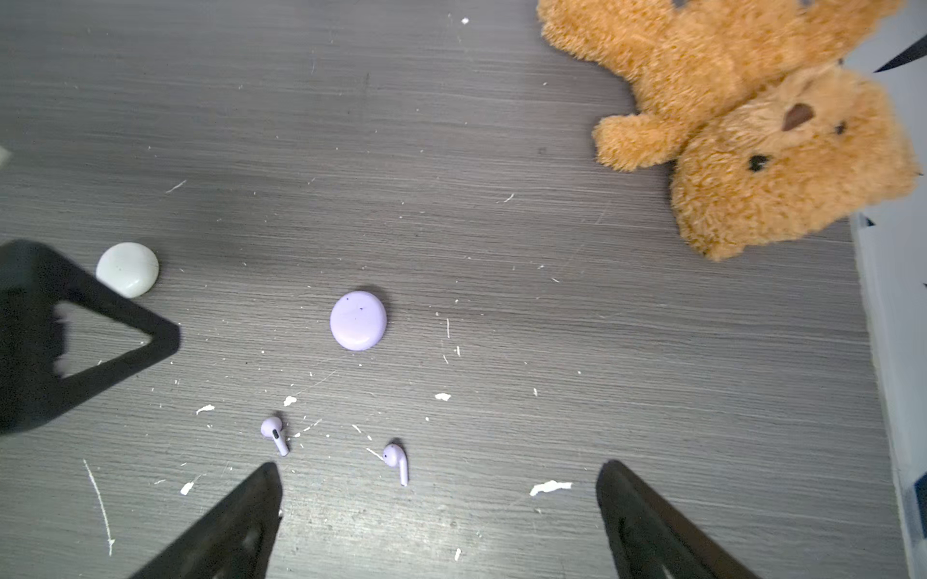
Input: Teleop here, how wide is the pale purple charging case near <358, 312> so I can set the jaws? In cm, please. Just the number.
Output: 4.8
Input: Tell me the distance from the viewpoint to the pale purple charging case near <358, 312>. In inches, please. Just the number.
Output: 11.1
